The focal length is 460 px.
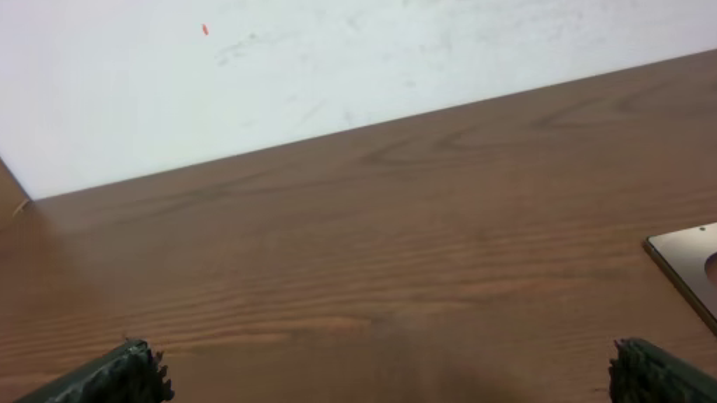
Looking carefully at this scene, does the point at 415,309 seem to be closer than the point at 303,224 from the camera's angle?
Yes

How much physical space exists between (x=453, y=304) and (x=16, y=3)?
600 millimetres

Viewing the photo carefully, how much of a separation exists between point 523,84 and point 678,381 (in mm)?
564

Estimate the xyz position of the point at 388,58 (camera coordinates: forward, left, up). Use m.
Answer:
(0.569, -0.038, 0.179)

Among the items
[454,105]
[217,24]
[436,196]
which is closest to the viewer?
[436,196]

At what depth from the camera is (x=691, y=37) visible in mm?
552

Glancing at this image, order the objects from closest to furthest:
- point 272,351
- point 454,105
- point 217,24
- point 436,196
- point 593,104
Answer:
point 272,351
point 436,196
point 593,104
point 217,24
point 454,105

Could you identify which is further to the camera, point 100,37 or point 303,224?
point 100,37

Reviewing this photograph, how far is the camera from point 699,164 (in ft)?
1.244

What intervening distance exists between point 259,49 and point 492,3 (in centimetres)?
28.5

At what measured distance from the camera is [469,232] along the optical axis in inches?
14.89

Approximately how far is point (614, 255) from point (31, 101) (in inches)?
27.30

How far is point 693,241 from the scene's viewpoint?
0.978 ft

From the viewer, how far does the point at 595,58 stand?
566 millimetres

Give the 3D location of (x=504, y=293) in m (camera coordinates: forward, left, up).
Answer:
(0.315, -0.103, -0.064)

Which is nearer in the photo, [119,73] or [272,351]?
[272,351]

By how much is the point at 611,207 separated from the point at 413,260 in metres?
0.166

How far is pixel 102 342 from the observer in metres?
0.376

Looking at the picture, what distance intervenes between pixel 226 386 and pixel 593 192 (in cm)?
32.9

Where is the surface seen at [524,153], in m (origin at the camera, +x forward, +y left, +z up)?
(0.463, -0.171, 0.050)

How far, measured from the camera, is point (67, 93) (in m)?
0.597

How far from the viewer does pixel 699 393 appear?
0.072 meters

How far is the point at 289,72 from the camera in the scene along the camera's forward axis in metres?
0.579
